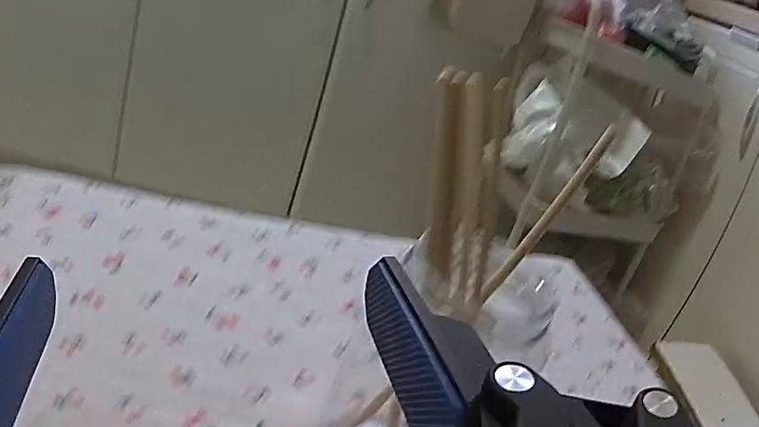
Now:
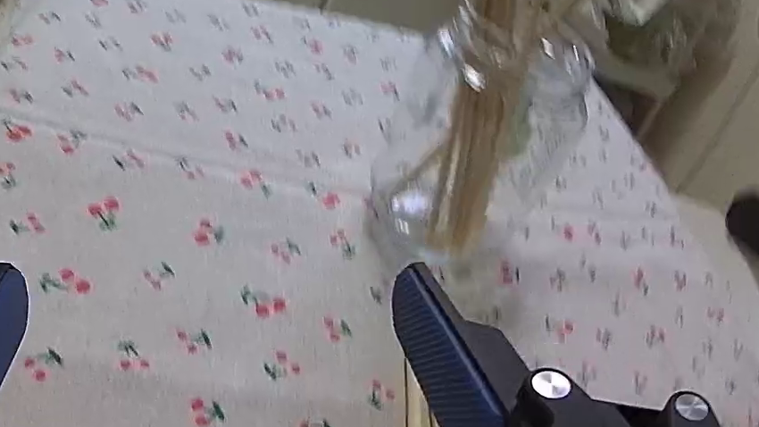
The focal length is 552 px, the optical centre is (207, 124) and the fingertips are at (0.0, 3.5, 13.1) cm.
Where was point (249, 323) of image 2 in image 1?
out of view
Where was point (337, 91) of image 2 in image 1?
[292, 313]
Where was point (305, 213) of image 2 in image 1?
out of view
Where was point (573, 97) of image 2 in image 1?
[538, 321]
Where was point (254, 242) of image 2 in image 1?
out of view
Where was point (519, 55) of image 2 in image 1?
[468, 303]
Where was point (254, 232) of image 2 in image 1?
out of view
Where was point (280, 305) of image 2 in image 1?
out of view
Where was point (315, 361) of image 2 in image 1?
out of view
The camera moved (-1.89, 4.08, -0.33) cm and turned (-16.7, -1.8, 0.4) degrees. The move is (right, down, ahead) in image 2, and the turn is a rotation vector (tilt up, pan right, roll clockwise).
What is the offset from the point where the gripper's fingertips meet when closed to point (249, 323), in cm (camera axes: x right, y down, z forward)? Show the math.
In image 1: out of view, so can't triangulate
Estimated depth ≈ 20.7 cm
Right of the camera ≈ 1.7 cm
Down from the camera ≈ 7.8 cm
From the fingertips = (right, down, depth) − fingertips = (1.7, 7.8, 20.7) − (0.0, 3.5, 13.1) = (1.7, 4.3, 7.6) cm
Between the fingers? no
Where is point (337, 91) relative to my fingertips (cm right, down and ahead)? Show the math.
In image 1: (292, 313)
Lens distortion: too large to triangulate
Estimated depth ≈ 35.1 cm
Right of the camera ≈ 8.5 cm
Down from the camera ≈ -2.2 cm
From the fingertips = (right, down, depth) − fingertips = (8.5, -2.2, 35.1) − (0.0, 3.5, 13.1) = (8.5, -5.7, 22.0) cm
Between the fingers? no
